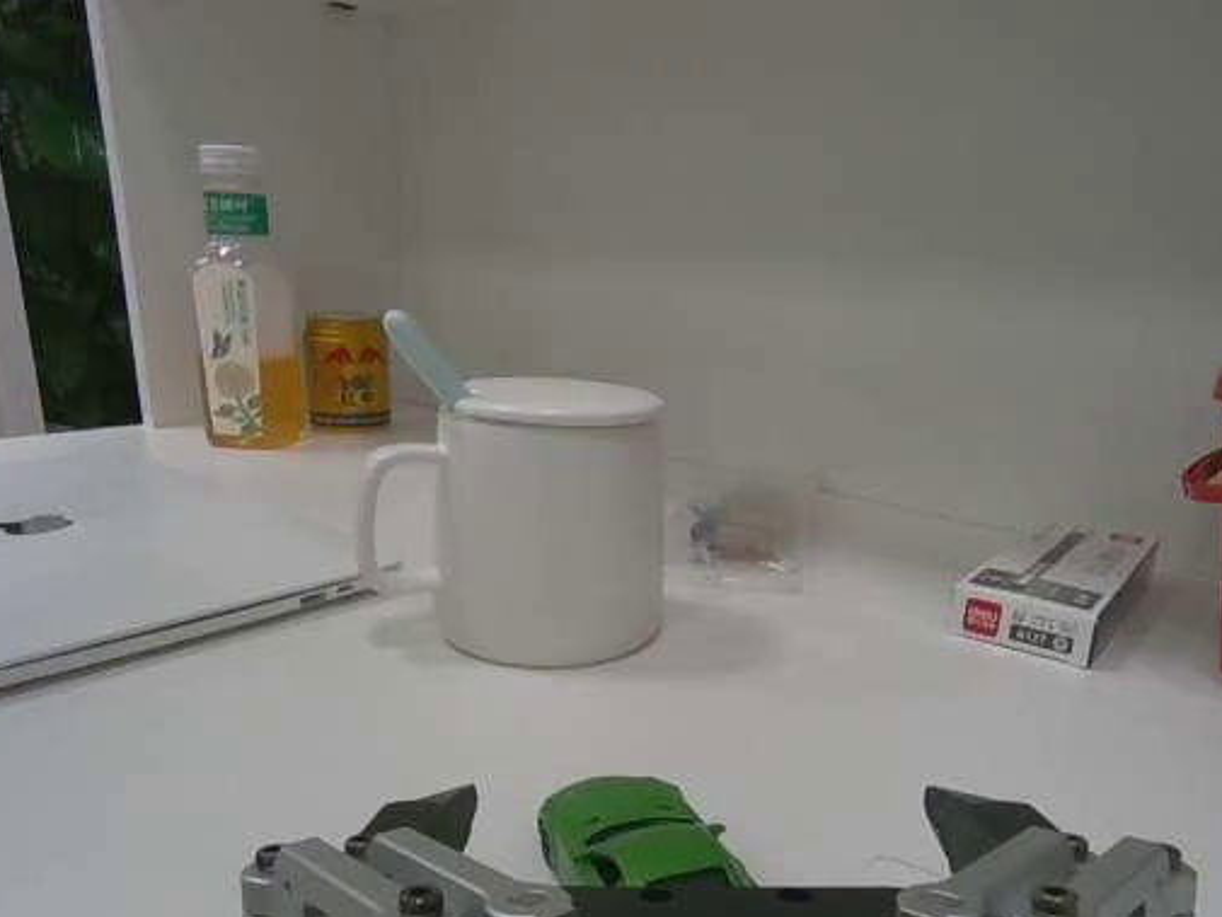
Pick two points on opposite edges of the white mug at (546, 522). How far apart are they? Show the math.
Physical size ≈ 11.2 cm
Edges: (356, 522), (661, 522)
Size in the image = 661 - 356 = 305 px
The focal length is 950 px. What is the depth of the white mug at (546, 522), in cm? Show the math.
Depth = focal length × physical size / size in the image = 950 × 11.2 / 305 = 34.9 cm
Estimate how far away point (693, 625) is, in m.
0.401
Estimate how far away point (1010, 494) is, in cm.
56.1
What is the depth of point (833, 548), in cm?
51.6
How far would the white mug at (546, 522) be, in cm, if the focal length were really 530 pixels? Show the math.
Depth = focal length × physical size / size in the image = 530 × 11.2 / 305 = 19.5 cm
